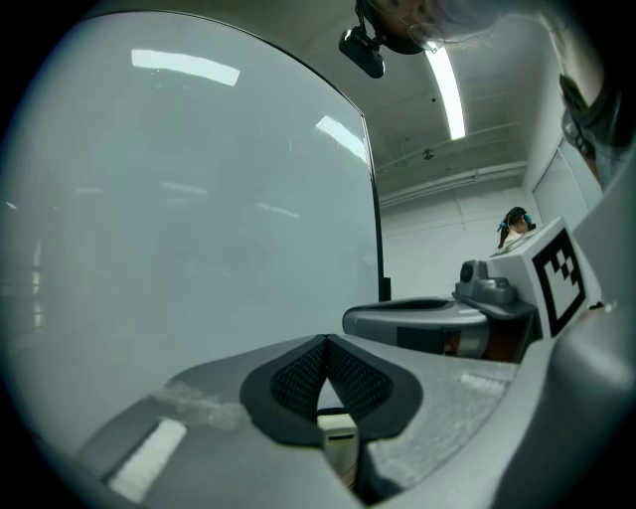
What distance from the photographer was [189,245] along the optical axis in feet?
0.354

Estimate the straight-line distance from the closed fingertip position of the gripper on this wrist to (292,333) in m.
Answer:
0.082

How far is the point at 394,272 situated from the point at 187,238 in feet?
9.702

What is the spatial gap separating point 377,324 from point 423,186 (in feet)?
9.784

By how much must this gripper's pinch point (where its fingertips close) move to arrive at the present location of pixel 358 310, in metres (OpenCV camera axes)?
(0.024, -0.008, 0.011)

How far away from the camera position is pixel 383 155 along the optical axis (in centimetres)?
207.0

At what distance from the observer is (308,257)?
0.191 m

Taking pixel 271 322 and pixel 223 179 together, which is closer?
pixel 223 179

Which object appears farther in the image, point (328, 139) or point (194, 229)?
point (328, 139)

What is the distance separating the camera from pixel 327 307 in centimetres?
20.6

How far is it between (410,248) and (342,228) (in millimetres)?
2735

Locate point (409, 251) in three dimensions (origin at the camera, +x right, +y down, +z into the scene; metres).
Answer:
(1.611, -0.107, 2.468)

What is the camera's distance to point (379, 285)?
29.7 centimetres

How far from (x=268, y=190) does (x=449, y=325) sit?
19.9 cm

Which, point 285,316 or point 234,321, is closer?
point 234,321

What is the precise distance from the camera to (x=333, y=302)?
0.703 feet

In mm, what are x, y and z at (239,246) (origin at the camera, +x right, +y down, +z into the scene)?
(-79, -11, 138)

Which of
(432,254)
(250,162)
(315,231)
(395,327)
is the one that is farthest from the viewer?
(432,254)

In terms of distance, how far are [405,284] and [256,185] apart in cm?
289.9

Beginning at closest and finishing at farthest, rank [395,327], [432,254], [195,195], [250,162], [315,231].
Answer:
[395,327] < [195,195] < [250,162] < [315,231] < [432,254]

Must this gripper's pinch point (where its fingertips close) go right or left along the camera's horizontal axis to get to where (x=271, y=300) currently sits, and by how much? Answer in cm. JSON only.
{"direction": "left", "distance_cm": 6.1}

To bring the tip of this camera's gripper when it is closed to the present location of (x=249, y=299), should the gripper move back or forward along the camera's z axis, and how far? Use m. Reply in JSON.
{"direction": "forward", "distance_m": 0.032}

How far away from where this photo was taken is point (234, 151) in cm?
13.2

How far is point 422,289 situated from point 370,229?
2679mm

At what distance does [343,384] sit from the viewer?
0.076m

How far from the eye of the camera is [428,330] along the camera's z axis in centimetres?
7.2

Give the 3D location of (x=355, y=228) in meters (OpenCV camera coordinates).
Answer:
(0.062, -0.051, 0.258)
